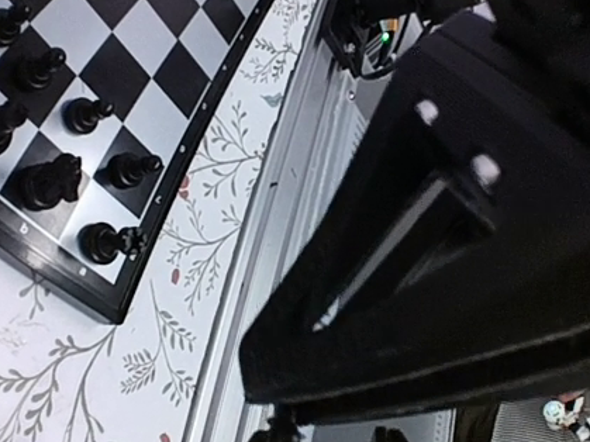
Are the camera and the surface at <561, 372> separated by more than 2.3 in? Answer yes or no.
yes
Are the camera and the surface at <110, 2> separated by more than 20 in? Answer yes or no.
no
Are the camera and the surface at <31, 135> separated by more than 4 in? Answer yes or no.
yes
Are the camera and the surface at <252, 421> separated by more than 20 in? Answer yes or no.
no
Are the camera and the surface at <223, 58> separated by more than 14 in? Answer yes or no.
no
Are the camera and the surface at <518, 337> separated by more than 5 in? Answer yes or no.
no
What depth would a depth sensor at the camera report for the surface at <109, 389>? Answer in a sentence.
That's 8.1 in.
